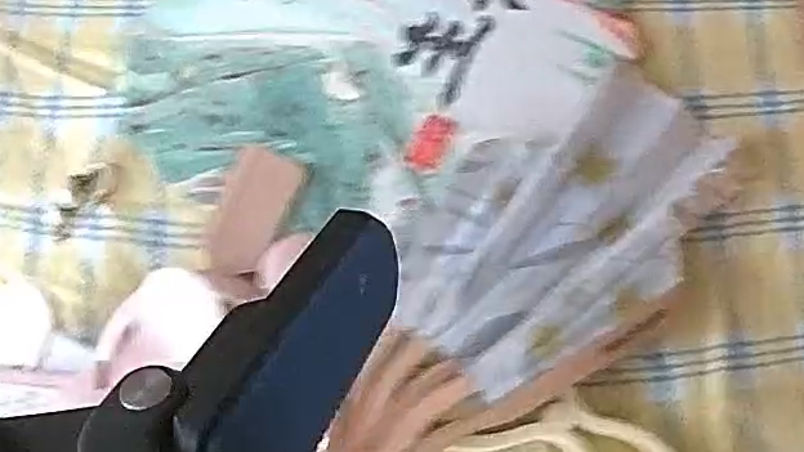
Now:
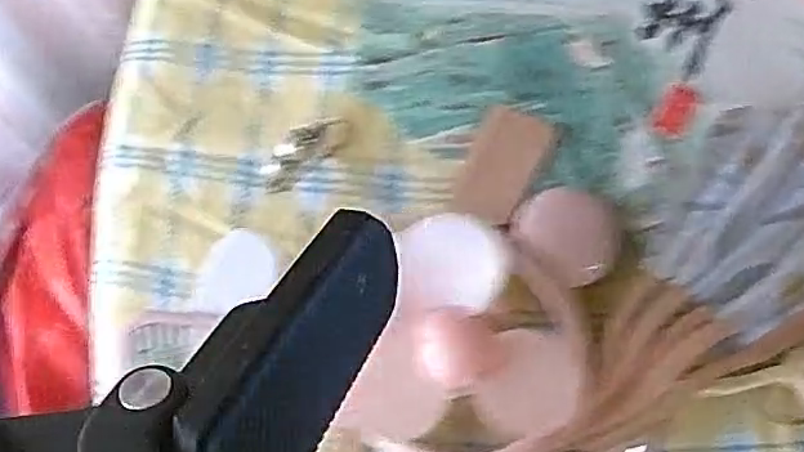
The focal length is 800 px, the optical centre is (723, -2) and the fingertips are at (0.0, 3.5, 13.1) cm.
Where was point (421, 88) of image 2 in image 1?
[178, 130]
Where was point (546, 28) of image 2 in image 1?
[302, 60]
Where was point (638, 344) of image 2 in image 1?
[381, 399]
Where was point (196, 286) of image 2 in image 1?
out of view
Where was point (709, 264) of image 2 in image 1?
[456, 314]
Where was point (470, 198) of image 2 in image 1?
[222, 244]
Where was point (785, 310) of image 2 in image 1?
[534, 365]
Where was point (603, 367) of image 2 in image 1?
[348, 423]
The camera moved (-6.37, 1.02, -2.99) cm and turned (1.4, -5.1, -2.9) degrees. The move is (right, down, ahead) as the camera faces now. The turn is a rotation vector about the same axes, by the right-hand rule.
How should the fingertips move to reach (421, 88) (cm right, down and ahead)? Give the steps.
Same point in image 1: (178, 130)
Lens distortion: too large to triangulate
Estimated depth ≈ 28.1 cm
Right of the camera ≈ -11.2 cm
Down from the camera ≈ 3.3 cm
Offset = (right, down, depth) - fingertips = (-11.2, 3.3, 28.1) - (0.0, 3.5, 13.1) = (-11.2, -0.2, 15.0) cm
Between the fingers? no
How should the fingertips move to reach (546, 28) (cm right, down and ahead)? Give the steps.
Same point in image 1: (302, 60)
Lens distortion: too large to triangulate
Estimated depth ≈ 30.6 cm
Right of the camera = (x - centre x) × depth / focal length = (546 - 723) × 30.6 / 800 = -6.8 cm
Down from the camera = (y - centre y) × depth / focal length = (28 - (-2)) × 30.6 / 800 = 1.1 cm
Offset = (right, down, depth) - fingertips = (-6.8, 1.1, 30.6) - (0.0, 3.5, 13.1) = (-6.8, -2.4, 17.5) cm
Between the fingers? no
